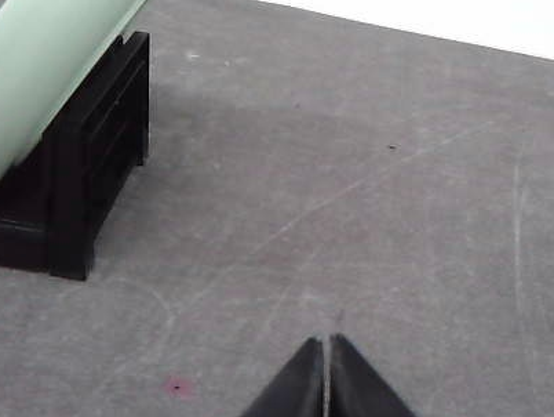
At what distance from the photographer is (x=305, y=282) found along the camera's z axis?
1.037ft

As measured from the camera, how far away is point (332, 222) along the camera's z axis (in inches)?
14.26

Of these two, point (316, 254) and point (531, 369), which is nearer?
point (531, 369)

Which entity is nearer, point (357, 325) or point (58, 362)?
point (58, 362)

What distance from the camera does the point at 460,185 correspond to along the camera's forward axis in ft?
1.375

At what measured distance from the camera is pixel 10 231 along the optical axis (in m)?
0.289

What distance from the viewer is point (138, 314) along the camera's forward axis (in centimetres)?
28.4

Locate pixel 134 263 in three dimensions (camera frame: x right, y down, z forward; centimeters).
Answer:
(-7.0, 2.7, 31.2)

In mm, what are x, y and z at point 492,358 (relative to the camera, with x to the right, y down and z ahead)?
(102, 71, 289)

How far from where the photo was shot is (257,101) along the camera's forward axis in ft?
1.584

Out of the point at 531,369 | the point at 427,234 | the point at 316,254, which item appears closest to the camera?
the point at 531,369

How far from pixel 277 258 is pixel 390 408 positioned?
23.7 cm

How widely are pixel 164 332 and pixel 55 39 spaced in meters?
0.130

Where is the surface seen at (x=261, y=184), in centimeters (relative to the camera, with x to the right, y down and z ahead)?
(-1.0, -1.5, 38.6)

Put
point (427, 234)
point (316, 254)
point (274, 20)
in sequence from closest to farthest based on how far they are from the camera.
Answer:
point (316, 254)
point (427, 234)
point (274, 20)

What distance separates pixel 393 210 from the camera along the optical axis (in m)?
0.383

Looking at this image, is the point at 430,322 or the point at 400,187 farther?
the point at 400,187

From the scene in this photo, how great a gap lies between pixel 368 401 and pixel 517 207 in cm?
34.6

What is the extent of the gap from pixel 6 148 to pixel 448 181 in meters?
0.285

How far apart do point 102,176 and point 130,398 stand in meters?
0.115

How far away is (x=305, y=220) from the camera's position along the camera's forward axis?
36.1cm

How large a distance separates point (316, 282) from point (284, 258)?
0.023 metres

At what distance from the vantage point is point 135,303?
29.0cm
